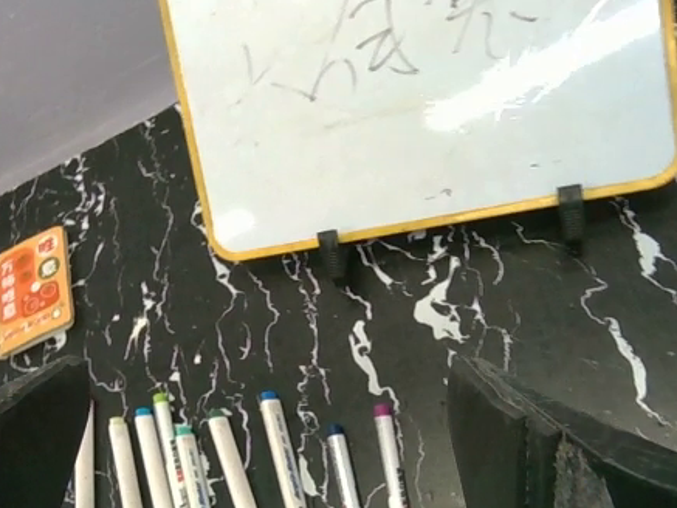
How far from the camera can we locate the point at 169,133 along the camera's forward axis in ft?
1.804

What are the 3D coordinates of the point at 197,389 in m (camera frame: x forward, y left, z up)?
(0.420, 0.100, -0.096)

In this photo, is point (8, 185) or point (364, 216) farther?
point (8, 185)

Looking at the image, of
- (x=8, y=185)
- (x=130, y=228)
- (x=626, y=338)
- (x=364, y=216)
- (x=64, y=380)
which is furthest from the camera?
(x=8, y=185)

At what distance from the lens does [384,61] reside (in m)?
0.384

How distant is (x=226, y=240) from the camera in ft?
1.392

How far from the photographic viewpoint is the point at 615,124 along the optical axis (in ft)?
1.158

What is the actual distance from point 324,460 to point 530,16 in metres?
0.286

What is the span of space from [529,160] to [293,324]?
7.19 inches

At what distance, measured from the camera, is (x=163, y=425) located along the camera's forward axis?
404 mm

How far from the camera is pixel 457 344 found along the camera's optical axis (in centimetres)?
37.5

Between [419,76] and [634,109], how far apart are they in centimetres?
12.1

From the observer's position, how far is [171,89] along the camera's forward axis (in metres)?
0.568

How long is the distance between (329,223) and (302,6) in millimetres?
137

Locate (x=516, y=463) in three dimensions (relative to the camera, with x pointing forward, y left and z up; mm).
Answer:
(104, -31, -36)

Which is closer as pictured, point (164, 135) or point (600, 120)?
point (600, 120)

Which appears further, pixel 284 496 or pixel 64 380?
pixel 284 496

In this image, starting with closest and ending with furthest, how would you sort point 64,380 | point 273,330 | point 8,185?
1. point 64,380
2. point 273,330
3. point 8,185

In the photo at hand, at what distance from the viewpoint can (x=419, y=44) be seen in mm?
378

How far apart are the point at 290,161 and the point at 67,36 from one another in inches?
9.93

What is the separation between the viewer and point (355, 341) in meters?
0.398

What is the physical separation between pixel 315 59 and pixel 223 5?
7.3cm

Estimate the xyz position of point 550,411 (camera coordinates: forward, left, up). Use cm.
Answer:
(10.5, -3.6, -2.7)
